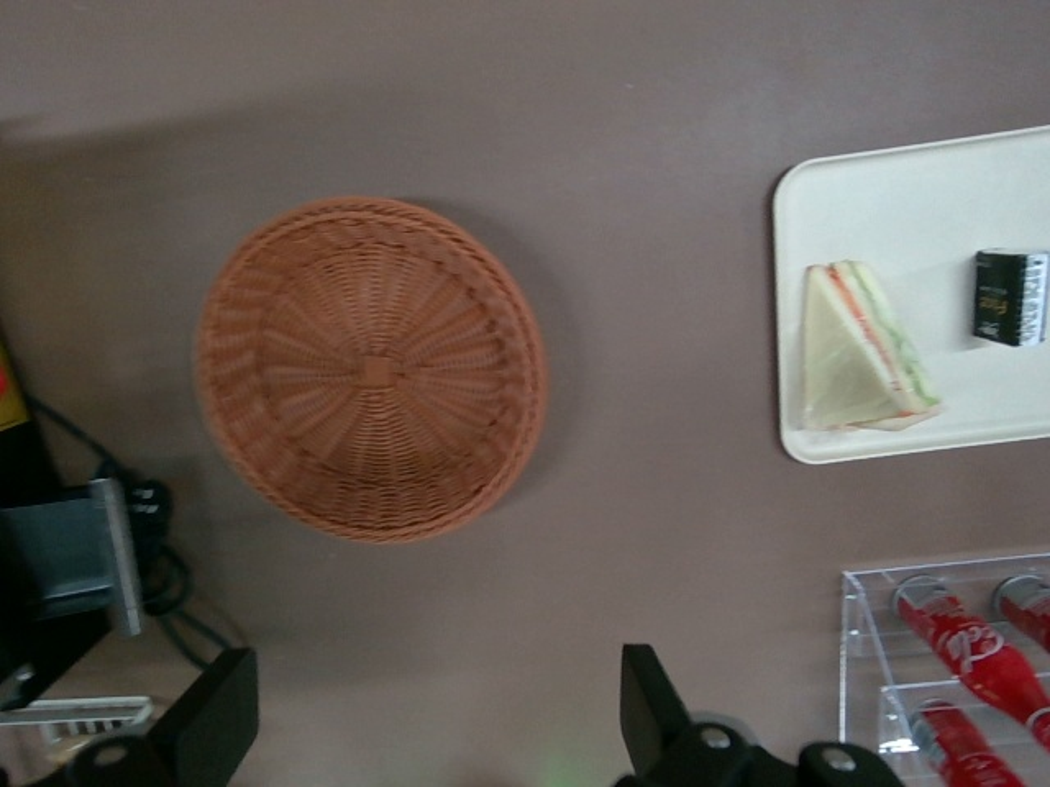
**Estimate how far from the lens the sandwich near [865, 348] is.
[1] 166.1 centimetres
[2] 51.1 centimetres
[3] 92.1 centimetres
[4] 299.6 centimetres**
2

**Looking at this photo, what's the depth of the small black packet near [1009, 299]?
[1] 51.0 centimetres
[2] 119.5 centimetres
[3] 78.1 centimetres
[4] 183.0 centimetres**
1

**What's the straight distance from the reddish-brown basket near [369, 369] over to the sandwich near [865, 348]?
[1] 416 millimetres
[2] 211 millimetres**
1

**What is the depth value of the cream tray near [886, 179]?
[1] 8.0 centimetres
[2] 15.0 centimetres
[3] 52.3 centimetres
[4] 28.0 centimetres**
3

